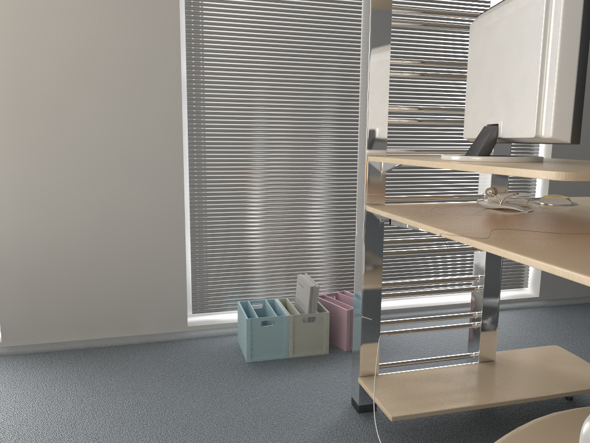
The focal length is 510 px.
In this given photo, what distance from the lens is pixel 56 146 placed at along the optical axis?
2177mm

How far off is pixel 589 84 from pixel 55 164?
9.13 feet

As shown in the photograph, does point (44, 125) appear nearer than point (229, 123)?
Yes

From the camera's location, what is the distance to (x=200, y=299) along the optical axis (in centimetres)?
251

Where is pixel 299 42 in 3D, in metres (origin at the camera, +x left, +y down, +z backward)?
(-0.02, -0.85, -2.45)

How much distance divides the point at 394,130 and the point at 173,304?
1.40 meters

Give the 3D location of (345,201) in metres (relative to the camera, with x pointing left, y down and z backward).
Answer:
(-0.26, -0.10, -2.64)

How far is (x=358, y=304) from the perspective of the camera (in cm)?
174

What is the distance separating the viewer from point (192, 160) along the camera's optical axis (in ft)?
7.87

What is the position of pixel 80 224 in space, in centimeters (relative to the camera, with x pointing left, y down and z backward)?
(94, 1, -225)

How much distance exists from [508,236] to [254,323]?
128 centimetres

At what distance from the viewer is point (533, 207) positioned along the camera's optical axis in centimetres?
161

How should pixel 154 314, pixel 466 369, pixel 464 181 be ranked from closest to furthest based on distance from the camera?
1. pixel 466 369
2. pixel 154 314
3. pixel 464 181

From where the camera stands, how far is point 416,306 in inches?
109

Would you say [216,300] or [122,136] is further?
[216,300]

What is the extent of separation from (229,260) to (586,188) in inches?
81.7

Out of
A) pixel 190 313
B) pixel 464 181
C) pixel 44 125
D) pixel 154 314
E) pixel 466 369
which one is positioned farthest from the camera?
pixel 464 181

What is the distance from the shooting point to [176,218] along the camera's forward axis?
92.7 inches

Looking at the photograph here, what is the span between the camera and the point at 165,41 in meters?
2.23

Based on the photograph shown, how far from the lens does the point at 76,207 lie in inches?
88.0

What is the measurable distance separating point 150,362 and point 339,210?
1.16 m

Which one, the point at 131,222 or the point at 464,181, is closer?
the point at 131,222

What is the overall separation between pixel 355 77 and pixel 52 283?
1.72 metres
